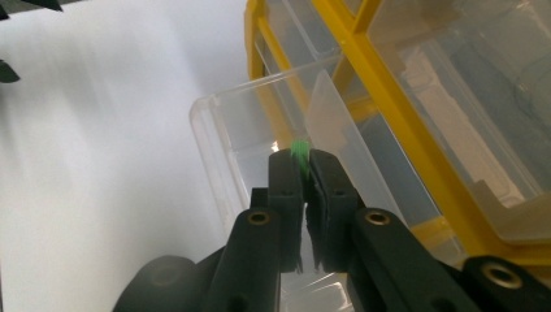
Is point (176, 130) more remote from the camera than point (328, 69)? True or false?
True.
Is point (121, 55) further back in the scene than point (18, 289)? True or false?
True.
Tell me the distance from the camera to point (147, 234). No need to be exact.
31 centimeters.
